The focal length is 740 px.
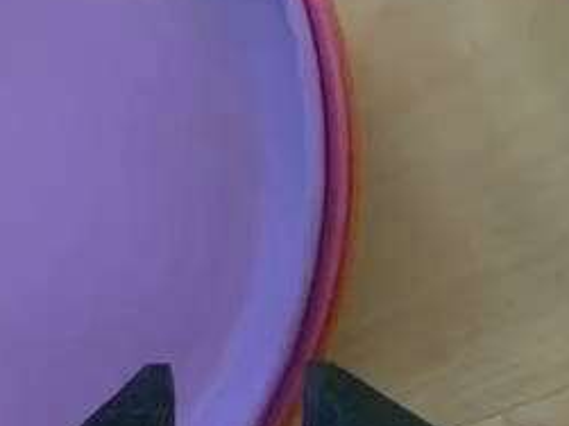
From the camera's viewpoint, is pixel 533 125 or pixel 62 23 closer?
pixel 533 125

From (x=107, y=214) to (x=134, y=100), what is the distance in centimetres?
3.0

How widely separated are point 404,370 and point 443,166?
0.05 meters

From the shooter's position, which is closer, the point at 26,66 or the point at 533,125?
the point at 533,125

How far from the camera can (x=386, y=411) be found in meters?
0.09

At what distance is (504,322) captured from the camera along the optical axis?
164mm

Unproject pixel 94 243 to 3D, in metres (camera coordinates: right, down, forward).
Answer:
(-0.050, 0.008, 0.187)

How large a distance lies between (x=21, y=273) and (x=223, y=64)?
0.265ft

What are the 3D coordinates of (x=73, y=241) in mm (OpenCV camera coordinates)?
(-56, 7, 189)

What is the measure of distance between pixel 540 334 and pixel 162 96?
0.332 ft

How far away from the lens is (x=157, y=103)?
0.594ft

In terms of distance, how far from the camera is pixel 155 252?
0.18 metres

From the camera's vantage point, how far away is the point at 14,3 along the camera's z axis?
20.2cm

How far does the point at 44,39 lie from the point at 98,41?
0.02 m

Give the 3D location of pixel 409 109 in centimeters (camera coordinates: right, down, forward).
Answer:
(2.7, -2.3, 17.6)

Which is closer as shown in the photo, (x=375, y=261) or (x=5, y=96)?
(x=375, y=261)

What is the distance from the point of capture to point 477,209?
16.8 centimetres

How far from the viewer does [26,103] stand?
0.653ft

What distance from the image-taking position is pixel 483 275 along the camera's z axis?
16.6 cm

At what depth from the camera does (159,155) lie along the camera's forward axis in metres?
0.18

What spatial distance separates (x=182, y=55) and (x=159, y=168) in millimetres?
28
